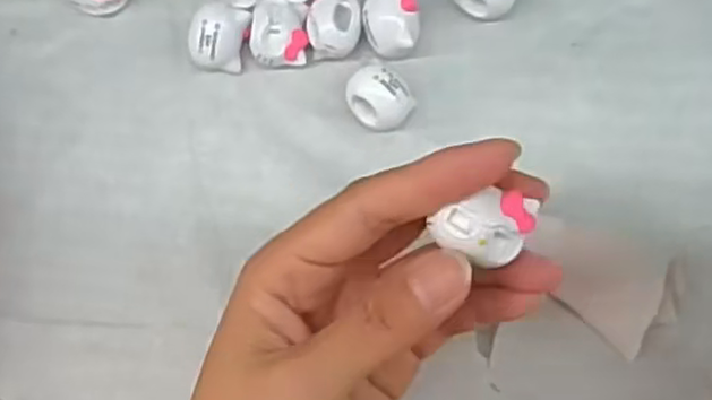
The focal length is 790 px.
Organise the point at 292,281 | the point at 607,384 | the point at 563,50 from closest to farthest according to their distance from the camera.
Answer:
1. the point at 292,281
2. the point at 607,384
3. the point at 563,50

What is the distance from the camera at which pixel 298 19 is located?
0.305m

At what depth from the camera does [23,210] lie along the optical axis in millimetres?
314

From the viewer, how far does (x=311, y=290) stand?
21.4cm

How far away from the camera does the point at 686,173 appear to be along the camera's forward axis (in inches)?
11.44

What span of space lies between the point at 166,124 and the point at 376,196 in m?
0.145

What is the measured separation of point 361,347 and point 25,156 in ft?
0.631

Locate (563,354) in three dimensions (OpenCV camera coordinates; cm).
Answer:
(7.5, 5.6, 28.3)

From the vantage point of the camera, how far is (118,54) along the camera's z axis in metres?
0.327

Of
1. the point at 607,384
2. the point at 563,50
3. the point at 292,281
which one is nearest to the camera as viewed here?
the point at 292,281

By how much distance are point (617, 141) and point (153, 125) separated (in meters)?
0.179

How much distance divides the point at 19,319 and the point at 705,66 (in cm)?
27.9

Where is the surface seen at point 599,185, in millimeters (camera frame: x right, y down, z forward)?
(89, -5, 293)

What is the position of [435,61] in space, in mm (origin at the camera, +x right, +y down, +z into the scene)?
(30, -53, 310)

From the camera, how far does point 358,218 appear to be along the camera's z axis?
20.0cm

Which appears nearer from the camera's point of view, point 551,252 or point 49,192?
point 551,252

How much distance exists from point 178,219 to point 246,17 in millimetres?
82

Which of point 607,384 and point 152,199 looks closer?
point 607,384

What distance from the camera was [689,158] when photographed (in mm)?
291

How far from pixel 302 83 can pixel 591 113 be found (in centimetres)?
11.1

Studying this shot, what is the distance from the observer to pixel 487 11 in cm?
30.5

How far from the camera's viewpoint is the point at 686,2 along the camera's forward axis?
30.7cm

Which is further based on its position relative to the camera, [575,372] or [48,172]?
[48,172]
